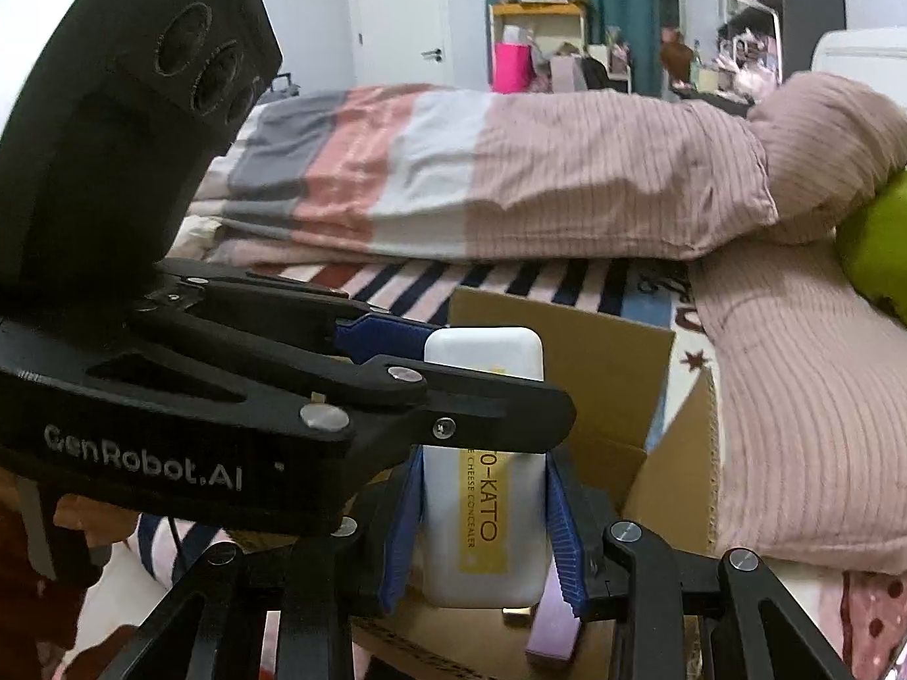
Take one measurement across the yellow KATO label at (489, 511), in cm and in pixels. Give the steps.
Physical size ~ 1.3 cm
Opposite edges: (460, 511), (507, 512)
Apparent size = sqrt((507 - 460)**2 + (512 - 511)**2) = 47 px
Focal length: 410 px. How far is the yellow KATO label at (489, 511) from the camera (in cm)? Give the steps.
Distance = focal length * physical size / apparent size = 410 * 1.3 / 47 = 11.3 cm
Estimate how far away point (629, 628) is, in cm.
5.2
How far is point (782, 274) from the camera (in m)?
0.409
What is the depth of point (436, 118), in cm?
62.5
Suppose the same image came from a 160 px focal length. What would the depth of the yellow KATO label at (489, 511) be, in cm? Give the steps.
Distance = focal length * physical size / apparent size = 160 * 1.3 / 47 = 4.4 cm
